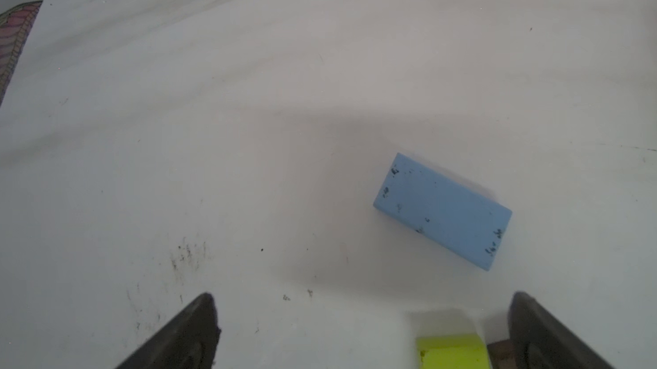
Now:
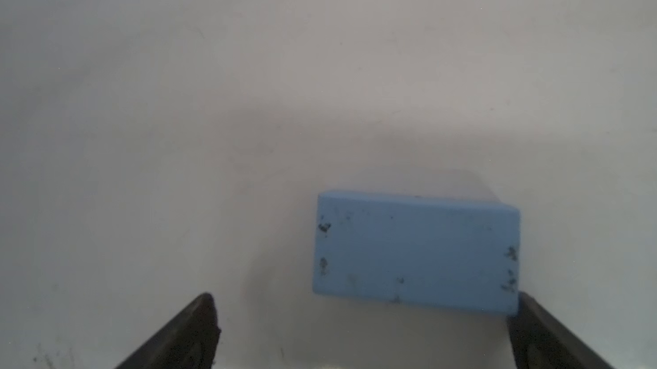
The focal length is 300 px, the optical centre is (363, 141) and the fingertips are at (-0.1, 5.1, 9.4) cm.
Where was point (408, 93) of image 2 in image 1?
[445, 106]
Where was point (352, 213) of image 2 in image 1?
[413, 170]
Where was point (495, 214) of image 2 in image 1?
[496, 206]
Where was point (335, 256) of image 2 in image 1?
[394, 189]
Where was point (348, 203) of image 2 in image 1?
[413, 163]
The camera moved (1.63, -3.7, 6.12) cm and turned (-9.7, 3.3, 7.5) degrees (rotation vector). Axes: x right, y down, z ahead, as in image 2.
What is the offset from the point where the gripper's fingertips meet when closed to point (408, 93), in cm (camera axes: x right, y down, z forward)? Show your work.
Match in image 1: (445, 106)
Lens distortion: small
Corrected for the turn = (445, 106) rotated by (9.7, -3.3, -7.5) degrees = (421, 44)
Disparity in y = 44 − 93 = -49 px
Pixels from centre = 44 − 141 = -97 px
Depth = (focal length × move down − pixels from centre × move ahead) / disparity = (300 × (-3.7) − (-97) × 6.12) / (-49) = (-1110 − (-593.64)) / (-49) = -516.36 / (-49) = 10.5 cm
Right of the camera = (x − centre x) × depth / focal length = (408 − 363) × 10.5 / 300 = 1.6 cm
Down from the camera = (y − centre y) × depth / focal length = (93 − 141) × 10.5 / 300 = -1.7 cm
From the fingertips = (right, down, depth) − fingertips = (1.6, -1.7, 10.5) − (-0.1, 5.1, 9.4) = (1.7, -6.8, 1.1) cm
Would closing now pinch that exact spot? no
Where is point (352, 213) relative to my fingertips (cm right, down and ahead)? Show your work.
Match in image 1: (413, 170)
Lens distortion: small
Corrected for the turn = (413, 170) rotated by (9.7, -3.3, -7.5) degrees = (395, 114)
Disparity in y = 114 − 213 = -99 px
Pixels from centre = 114 − 141 = -27 px
Depth = (focal length × move down − pixels from centre × move ahead) / disparity = (300 × (-3.7) − (-27) × 6.12) / (-99) = (-1110 − (-165.24)) / (-99) = -944.76 / (-99) = 9.5 cm
Right of the camera = (x − centre x) × depth / focal length = (352 − 363) × 9.5 / 300 = -0.3 cm
Down from the camera = (y − centre y) × depth / focal length = (213 − 141) × 9.5 / 300 = 2.3 cm
From the fingertips = (right, down, depth) − fingertips = (-0.3, 2.3, 9.5) − (-0.1, 5.1, 9.4) = (-0.2, -2.8, 0.1) cm
Would closing now pinch that exact spot? no
